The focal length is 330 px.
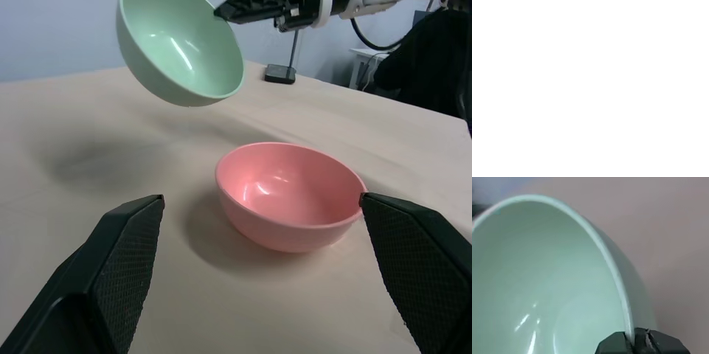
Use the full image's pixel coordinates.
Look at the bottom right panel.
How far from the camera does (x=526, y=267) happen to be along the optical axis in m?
0.17

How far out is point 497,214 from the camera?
14.3 centimetres

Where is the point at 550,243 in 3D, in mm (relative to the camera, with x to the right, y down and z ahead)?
(-19, -10, 155)

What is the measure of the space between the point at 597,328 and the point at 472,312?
6.9cm

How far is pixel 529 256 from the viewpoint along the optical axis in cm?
16.4

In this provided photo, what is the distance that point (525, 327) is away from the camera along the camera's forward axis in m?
0.18

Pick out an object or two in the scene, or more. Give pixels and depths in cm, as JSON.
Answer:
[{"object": "green bowl", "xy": [525, 347], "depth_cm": 17.8}]

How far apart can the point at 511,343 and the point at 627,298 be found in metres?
0.11

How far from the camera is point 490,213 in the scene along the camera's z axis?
0.470ft

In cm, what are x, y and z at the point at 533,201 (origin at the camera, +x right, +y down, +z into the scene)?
(-2.2, -2.5, 13.1)

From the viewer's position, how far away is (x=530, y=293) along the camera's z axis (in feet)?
0.58

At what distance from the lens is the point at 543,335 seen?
0.583 ft

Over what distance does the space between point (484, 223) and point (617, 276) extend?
0.258 feet

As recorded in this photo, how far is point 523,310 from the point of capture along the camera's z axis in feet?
0.58

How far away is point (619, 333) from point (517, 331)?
10.5 centimetres
